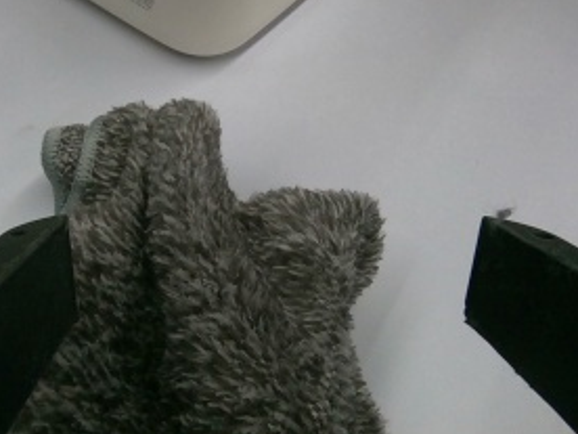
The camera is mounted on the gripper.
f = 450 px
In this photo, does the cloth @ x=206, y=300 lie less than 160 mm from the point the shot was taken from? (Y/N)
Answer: Y
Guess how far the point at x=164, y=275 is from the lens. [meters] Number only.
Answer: 0.107
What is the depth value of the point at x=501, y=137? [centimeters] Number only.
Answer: 24.9
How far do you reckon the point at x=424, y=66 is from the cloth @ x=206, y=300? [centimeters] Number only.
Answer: 21.5
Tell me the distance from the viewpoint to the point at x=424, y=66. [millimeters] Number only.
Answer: 265
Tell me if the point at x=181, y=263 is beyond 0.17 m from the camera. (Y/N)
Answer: N
